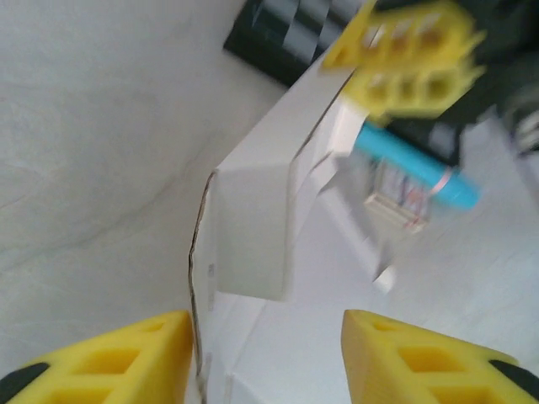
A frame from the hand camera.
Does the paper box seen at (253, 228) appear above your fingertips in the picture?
Yes

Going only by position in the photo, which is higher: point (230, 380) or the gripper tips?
The gripper tips

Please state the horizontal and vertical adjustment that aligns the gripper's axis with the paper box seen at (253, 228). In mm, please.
Left by 4 mm and up by 24 mm

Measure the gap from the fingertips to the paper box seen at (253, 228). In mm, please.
Roughly 28 mm

